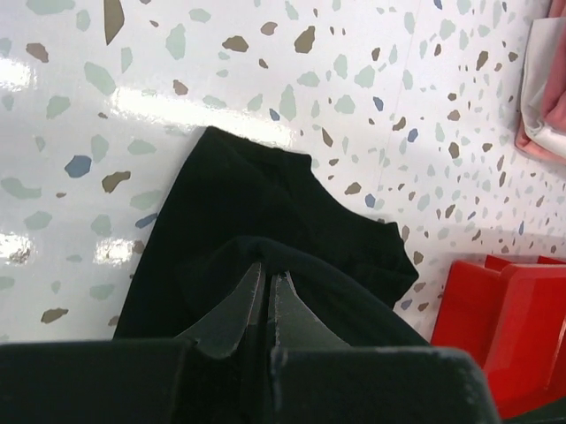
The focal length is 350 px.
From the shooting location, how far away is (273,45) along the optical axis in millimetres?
256

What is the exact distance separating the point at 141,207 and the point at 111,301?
7.0 centimetres

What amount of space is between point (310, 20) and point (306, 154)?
10.3 centimetres

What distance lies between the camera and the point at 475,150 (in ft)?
1.32

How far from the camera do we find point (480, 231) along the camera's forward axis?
0.45 m

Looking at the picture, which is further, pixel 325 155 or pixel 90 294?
pixel 325 155

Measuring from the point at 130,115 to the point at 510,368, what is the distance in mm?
674

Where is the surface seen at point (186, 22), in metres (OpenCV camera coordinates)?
(-0.067, -0.126, 0.224)

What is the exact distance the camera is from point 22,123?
194mm

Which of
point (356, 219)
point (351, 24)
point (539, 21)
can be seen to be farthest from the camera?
point (539, 21)

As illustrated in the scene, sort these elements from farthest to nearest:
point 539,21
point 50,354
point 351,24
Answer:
point 539,21 → point 351,24 → point 50,354

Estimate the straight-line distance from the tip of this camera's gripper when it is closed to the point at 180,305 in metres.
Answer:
0.13

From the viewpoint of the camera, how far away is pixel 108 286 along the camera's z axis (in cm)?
23.6

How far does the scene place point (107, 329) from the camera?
0.792 ft

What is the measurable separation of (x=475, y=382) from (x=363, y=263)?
1.007 ft

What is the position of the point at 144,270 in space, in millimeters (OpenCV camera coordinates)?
(-101, 39, 240)

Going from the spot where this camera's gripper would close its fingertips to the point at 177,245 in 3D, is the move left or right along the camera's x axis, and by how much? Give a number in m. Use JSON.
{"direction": "left", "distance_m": 0.071}

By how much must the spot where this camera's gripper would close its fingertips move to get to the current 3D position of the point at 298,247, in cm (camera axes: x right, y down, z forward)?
(1.6, 0.3, 14.3)

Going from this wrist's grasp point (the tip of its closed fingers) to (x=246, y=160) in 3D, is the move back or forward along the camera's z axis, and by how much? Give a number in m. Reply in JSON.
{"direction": "forward", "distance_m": 0.108}

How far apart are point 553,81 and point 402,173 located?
0.21 m

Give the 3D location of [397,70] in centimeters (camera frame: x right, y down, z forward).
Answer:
(10.2, -13.5, 32.0)

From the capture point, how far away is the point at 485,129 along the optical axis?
1.330ft

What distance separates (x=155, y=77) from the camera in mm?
222

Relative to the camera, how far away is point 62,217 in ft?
0.70

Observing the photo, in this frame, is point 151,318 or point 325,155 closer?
point 151,318

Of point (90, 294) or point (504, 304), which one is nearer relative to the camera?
point (90, 294)

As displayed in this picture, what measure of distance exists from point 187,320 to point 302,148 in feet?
0.53
